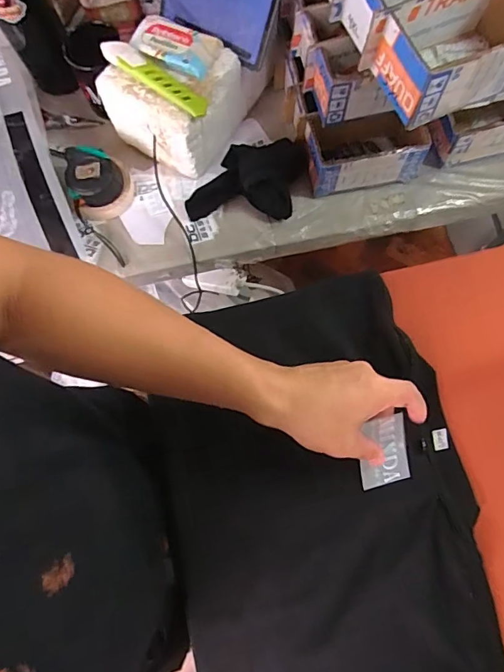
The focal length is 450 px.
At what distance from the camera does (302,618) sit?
1.282ft

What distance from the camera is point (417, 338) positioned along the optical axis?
1.529ft

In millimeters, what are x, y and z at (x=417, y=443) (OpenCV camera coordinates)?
(160, 104, 423)

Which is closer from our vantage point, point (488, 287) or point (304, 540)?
point (304, 540)

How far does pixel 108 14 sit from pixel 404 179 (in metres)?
0.53

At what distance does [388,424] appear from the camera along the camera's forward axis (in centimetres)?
41.0

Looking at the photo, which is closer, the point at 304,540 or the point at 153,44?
the point at 304,540

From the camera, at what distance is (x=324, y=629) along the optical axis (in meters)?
0.39

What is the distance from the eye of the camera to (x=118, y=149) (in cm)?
69.9

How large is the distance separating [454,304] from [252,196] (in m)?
0.31

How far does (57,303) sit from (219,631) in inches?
12.60

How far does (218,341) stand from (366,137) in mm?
501

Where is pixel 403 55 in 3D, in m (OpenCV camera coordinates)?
(0.157, -0.287, 0.459)

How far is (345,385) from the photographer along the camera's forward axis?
35.2 centimetres

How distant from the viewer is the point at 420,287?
1.566 ft

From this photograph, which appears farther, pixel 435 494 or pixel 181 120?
pixel 181 120

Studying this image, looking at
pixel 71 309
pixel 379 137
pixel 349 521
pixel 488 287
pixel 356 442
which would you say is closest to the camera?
pixel 71 309

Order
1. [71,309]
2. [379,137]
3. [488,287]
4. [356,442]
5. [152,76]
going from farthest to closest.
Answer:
1. [379,137]
2. [152,76]
3. [488,287]
4. [356,442]
5. [71,309]

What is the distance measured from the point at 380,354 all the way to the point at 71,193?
461 millimetres

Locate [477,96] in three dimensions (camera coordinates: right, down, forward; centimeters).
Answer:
(25.6, -27.0, 49.9)

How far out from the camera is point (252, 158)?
64.6cm

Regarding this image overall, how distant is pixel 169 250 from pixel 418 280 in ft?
1.14

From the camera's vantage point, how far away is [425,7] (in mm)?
477
